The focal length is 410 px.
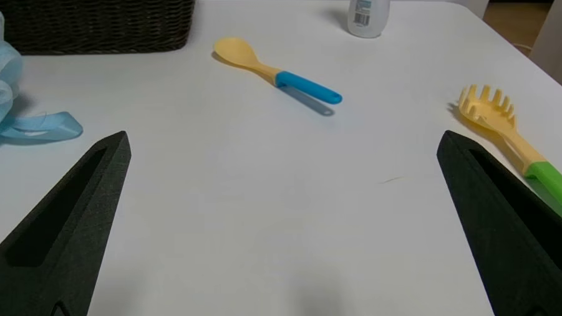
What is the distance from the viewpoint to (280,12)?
0.580 m

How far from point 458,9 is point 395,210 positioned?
46.3 cm

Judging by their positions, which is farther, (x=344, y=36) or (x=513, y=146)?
(x=344, y=36)

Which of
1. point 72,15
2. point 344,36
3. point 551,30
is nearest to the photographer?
point 72,15

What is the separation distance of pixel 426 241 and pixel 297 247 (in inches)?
3.19

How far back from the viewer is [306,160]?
31.7 centimetres

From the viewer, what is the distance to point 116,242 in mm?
241

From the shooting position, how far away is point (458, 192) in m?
0.119

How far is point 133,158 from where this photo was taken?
0.998ft

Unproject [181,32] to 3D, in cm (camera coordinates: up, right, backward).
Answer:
(14.1, -11.2, -45.3)

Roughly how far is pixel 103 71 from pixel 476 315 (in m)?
0.390

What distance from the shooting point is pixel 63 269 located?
7.8 centimetres

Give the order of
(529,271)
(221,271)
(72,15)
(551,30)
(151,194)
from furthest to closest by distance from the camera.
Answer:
1. (551,30)
2. (72,15)
3. (151,194)
4. (221,271)
5. (529,271)

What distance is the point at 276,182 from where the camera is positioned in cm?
29.5

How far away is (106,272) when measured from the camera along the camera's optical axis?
0.731ft

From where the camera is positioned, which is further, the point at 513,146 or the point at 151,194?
the point at 513,146

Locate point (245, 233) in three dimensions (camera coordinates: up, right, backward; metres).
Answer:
(-0.048, -0.023, -0.255)

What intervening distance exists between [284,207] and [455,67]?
0.981ft

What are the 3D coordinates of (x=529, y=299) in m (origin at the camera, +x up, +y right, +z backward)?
(-0.029, 0.050, -0.086)

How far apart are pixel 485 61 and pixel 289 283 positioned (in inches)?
15.18

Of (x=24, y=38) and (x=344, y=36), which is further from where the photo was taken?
(x=344, y=36)

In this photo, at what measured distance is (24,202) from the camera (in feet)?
0.855

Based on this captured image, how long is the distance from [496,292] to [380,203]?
0.614 ft
